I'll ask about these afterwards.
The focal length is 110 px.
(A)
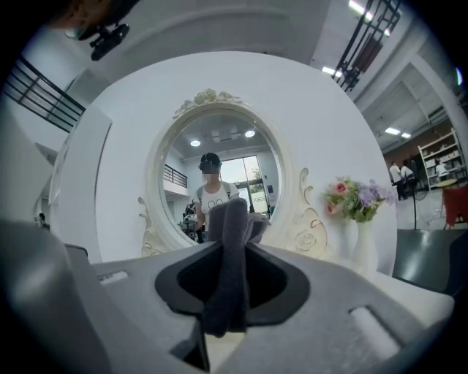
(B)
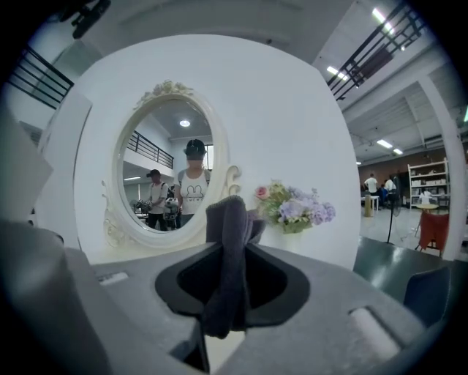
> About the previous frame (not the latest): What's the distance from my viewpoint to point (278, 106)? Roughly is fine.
Its depth is about 16 inches.
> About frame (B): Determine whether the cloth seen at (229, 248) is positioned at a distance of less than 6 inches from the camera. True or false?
True.
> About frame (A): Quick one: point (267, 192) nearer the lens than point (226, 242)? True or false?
False.
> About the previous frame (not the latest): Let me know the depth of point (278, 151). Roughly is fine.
Looks like 14 inches.
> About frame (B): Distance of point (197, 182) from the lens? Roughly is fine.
The camera is 16 inches from point (197, 182).
